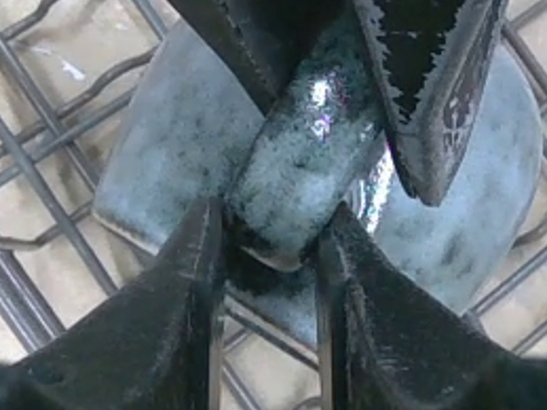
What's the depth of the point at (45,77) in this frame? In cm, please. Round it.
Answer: 25 centimeters.
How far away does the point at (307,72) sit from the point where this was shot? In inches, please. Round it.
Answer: 5 inches.
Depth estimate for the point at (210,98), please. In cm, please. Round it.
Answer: 16 centimeters.
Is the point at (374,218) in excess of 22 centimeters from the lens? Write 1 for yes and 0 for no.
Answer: 0
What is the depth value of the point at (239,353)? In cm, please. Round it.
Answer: 26 centimeters.
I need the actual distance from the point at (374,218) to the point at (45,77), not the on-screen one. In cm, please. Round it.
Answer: 14 centimeters.
